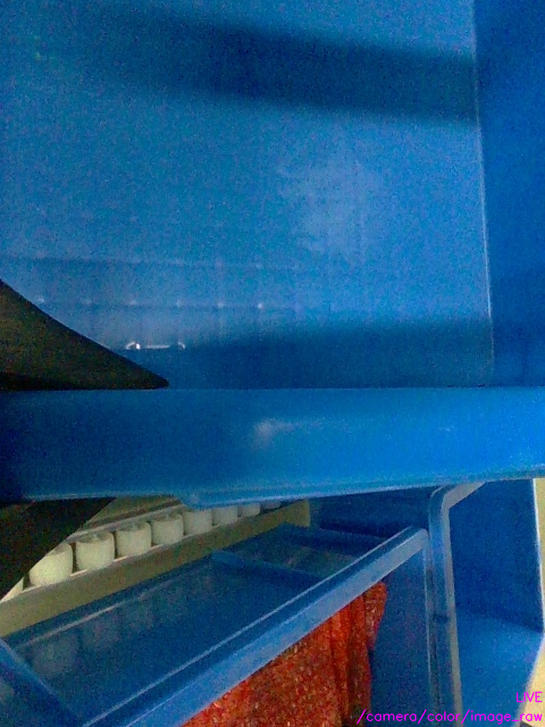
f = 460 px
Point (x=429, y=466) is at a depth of 3.1 inches.
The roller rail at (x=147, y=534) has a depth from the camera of 16.0 inches.
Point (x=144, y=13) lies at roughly 9.1 inches from the camera.
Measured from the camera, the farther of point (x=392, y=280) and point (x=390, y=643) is point (x=390, y=643).
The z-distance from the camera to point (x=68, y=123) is 8.4 inches.
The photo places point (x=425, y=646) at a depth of 17.0 inches.
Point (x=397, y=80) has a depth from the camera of 10.7 inches.
